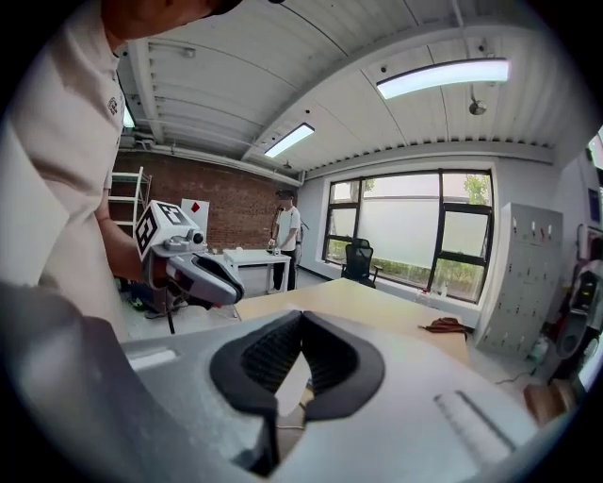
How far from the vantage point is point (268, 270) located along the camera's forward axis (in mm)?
2559

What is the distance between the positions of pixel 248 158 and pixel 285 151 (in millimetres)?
1174

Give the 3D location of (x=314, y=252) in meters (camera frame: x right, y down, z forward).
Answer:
(0.349, 0.321, 4.118)

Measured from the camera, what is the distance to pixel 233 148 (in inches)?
114.37

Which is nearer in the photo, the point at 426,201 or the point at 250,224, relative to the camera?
the point at 426,201

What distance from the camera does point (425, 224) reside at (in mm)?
2271

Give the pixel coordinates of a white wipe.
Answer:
(291,383)

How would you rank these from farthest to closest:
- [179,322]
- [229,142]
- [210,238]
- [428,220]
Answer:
[210,238] > [229,142] > [428,220] > [179,322]

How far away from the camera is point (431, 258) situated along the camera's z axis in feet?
7.05

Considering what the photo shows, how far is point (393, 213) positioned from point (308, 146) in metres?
2.36

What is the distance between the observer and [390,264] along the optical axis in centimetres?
284.9

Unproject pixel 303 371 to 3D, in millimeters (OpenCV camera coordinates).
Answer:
(5, 377, 328)

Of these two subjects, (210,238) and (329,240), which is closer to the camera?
(210,238)

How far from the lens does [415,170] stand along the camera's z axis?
2260 mm

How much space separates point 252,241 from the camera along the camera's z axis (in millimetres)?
3956

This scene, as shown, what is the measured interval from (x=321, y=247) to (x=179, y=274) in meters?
4.07

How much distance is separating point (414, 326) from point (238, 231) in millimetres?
3911

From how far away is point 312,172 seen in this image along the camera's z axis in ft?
13.19
